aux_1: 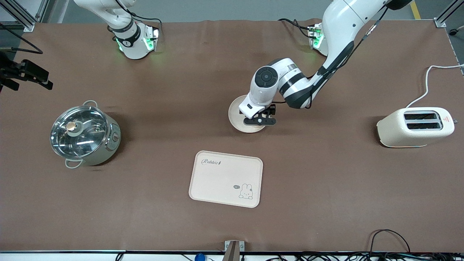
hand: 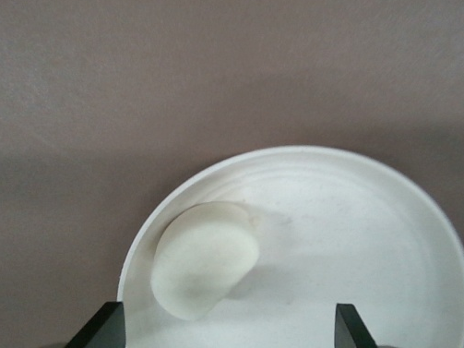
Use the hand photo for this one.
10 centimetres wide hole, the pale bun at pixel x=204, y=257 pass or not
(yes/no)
yes
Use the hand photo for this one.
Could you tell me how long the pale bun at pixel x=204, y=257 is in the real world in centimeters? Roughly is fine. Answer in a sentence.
Based on the photo, the length of the pale bun at pixel x=204, y=257 is estimated at 7 centimetres.
